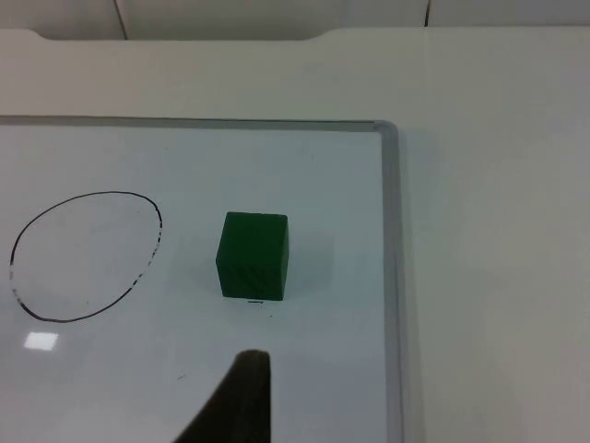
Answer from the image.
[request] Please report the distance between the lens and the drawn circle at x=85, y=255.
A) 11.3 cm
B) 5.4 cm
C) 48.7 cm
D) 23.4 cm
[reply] C
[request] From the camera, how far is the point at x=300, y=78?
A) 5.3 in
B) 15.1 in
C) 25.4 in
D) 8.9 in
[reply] C
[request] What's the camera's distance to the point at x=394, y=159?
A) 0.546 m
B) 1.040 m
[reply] A
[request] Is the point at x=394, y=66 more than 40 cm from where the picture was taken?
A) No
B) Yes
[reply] B
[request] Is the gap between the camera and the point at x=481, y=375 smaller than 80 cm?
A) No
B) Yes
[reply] B
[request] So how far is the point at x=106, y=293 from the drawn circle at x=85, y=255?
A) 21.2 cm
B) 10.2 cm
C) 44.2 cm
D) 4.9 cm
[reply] D
